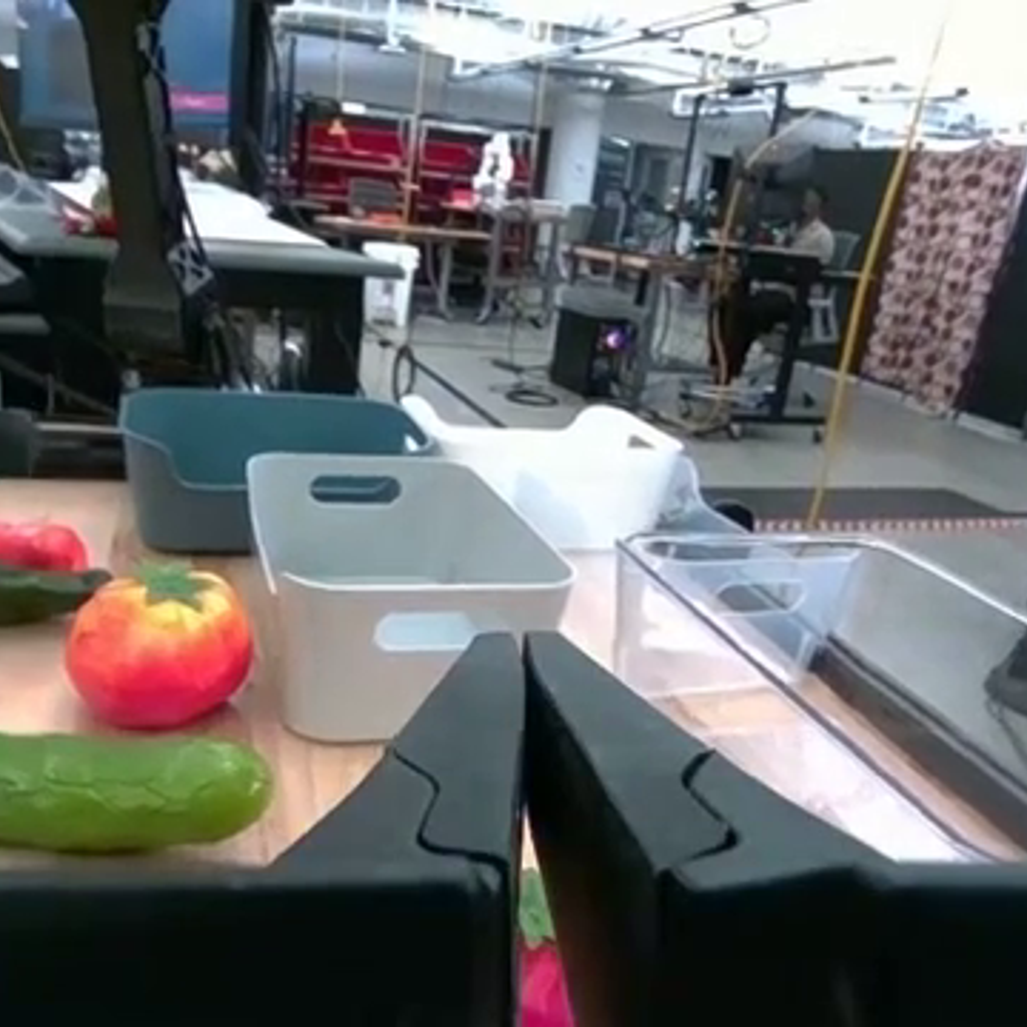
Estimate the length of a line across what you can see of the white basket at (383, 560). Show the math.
True span ≈ 12.7 cm
Edge pixels: (275, 597), (566, 597)
Apparent span = 566 − 275 = 291 px
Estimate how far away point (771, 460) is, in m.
4.121
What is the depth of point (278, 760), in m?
0.392
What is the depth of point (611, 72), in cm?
475.9
